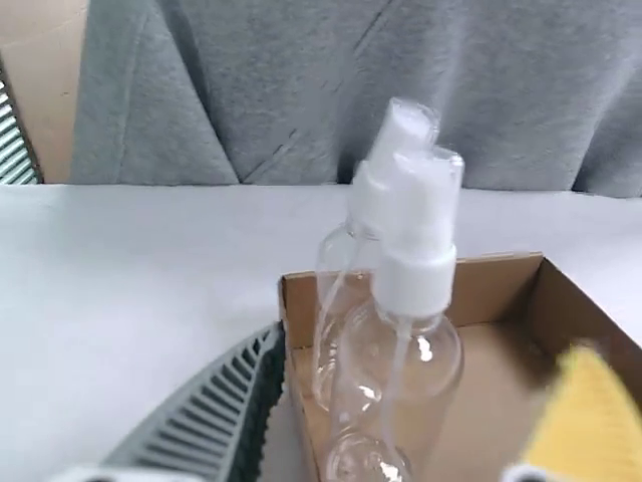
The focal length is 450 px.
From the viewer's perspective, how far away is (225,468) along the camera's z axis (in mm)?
80

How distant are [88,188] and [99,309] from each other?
0.579 feet

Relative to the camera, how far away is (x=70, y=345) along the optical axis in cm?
28.0

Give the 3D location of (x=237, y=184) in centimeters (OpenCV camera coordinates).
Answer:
(-8.6, -5.8, 45.5)

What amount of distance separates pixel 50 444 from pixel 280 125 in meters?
0.294

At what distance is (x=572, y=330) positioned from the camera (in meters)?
0.274

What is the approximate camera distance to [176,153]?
41.7 cm

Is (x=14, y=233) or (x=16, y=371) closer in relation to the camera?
(x=16, y=371)

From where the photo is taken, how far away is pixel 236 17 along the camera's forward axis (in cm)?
34.6

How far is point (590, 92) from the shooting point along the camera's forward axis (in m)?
0.392

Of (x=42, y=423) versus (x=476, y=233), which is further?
(x=476, y=233)

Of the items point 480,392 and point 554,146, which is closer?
point 480,392

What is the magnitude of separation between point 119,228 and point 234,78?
0.158 m

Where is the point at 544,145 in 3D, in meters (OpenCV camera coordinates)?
(0.209, -0.092, 0.429)

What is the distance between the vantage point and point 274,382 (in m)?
0.110

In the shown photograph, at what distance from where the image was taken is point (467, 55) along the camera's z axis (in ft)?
1.204

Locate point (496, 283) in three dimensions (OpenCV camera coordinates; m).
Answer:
(0.111, 0.027, 0.292)

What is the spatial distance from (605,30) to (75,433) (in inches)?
17.88

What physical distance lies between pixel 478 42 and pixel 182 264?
11.43 inches

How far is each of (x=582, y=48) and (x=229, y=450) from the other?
0.410 m

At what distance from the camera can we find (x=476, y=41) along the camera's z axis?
1.178 feet
